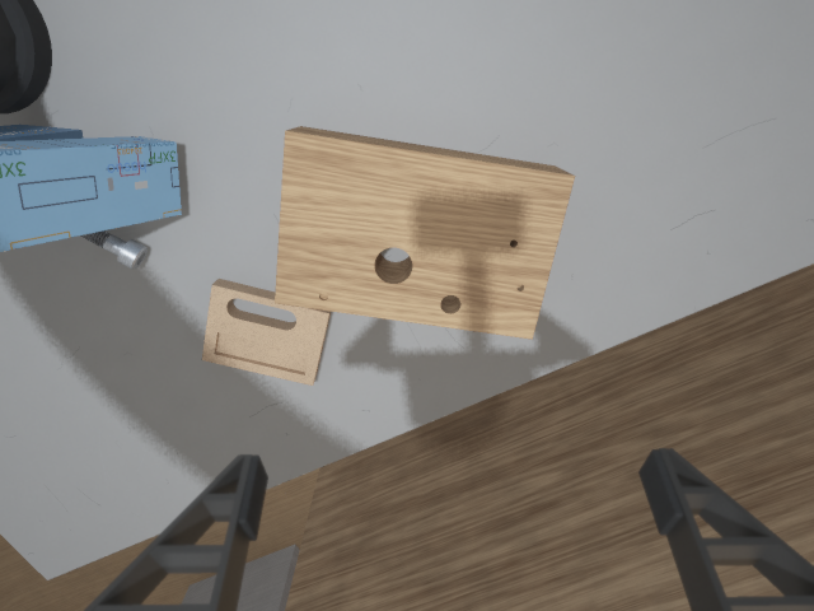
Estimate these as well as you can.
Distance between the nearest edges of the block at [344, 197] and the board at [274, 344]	12 millimetres
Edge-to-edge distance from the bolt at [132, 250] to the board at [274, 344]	52 millimetres
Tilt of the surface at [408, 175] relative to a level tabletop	0 degrees
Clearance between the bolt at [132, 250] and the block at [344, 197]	101 millimetres
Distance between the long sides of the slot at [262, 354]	19 millimetres
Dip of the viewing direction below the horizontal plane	68 degrees
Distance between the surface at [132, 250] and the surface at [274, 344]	116 millimetres
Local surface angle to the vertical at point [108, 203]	24 degrees
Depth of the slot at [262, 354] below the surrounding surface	5 millimetres
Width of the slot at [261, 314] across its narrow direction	16 millimetres
